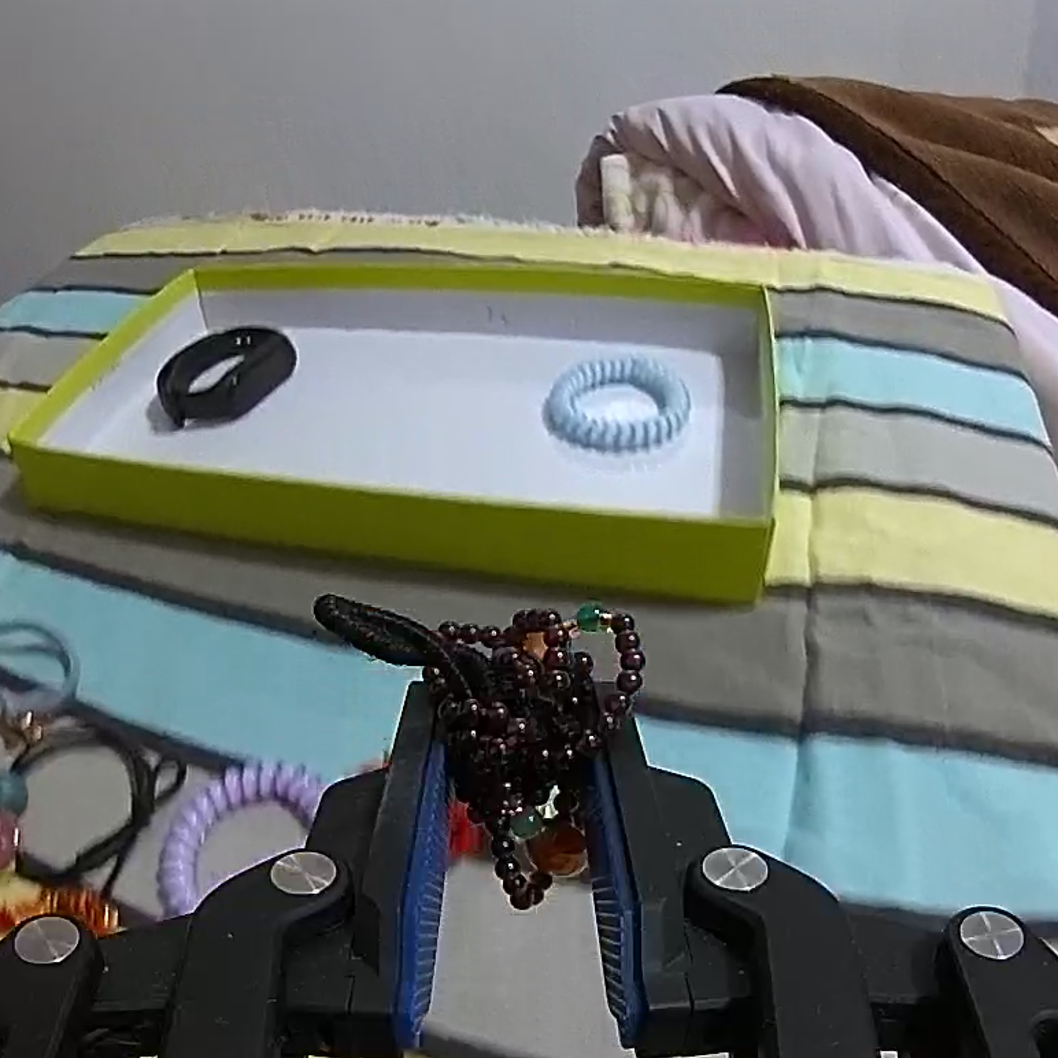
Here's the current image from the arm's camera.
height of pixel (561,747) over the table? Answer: 3.7 inches
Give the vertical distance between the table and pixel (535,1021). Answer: 0.0 inches
